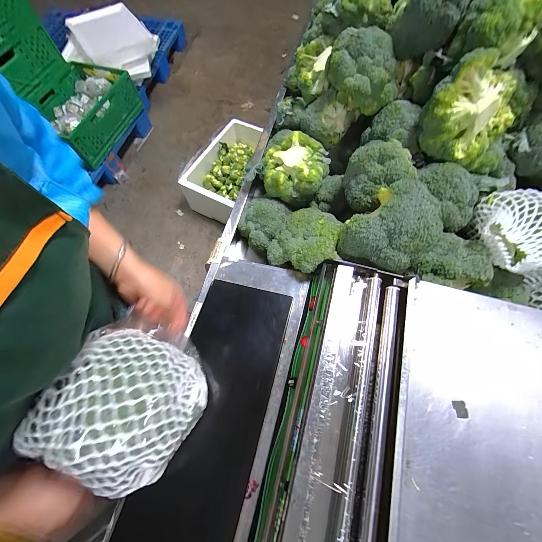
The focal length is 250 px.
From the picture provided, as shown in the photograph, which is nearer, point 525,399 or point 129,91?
point 525,399

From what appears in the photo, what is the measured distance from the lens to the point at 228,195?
1.420m

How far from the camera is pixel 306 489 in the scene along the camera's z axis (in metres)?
0.231

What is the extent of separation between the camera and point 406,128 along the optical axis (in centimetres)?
43.2

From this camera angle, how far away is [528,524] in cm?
21.8

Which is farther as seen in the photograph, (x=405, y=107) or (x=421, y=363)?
(x=405, y=107)

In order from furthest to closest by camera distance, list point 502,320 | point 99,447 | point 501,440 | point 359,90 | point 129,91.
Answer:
point 129,91 → point 359,90 → point 502,320 → point 501,440 → point 99,447

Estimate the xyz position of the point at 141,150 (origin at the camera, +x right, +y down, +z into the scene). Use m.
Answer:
(-0.881, -0.822, 1.723)

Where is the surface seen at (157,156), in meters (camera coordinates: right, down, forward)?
(-0.798, -0.805, 1.784)

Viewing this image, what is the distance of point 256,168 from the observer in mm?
514

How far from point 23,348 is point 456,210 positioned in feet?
1.664

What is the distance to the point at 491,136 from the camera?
399 mm

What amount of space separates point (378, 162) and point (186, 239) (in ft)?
4.124

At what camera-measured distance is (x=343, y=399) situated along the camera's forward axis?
255 millimetres

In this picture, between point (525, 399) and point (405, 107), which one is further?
point (405, 107)

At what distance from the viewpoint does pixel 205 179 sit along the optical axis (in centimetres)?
143.7

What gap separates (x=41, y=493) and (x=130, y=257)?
27.0cm

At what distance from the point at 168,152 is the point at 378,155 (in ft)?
6.021

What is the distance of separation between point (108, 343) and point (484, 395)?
396 mm

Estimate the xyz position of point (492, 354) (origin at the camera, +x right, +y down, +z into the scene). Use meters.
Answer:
(0.241, 0.091, 0.275)

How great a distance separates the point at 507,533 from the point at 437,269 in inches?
10.23

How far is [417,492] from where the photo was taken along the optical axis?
0.747 feet

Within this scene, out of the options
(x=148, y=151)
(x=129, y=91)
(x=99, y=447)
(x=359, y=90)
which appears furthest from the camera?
(x=148, y=151)
